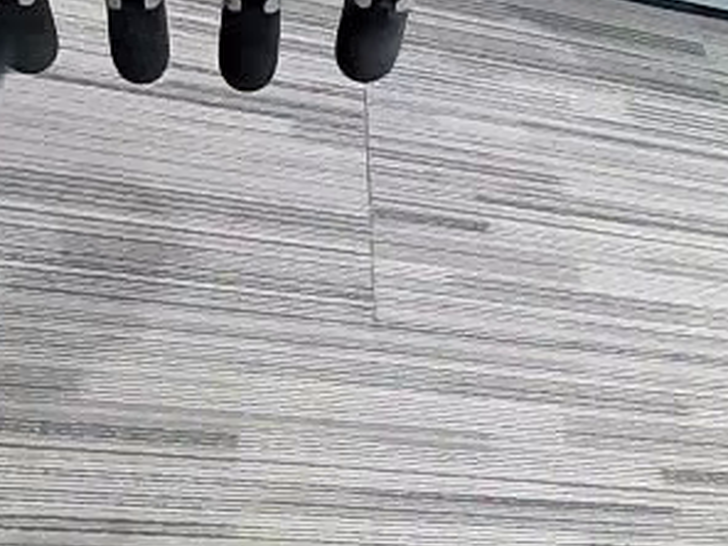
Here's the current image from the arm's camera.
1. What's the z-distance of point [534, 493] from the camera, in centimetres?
71.9 centimetres.
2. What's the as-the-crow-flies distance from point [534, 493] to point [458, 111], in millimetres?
373 millimetres.
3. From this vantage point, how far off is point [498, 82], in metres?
0.867 metres.
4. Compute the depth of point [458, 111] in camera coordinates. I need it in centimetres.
83.1 centimetres.
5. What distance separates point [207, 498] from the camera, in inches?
23.5 inches.
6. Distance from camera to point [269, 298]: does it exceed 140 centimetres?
No.
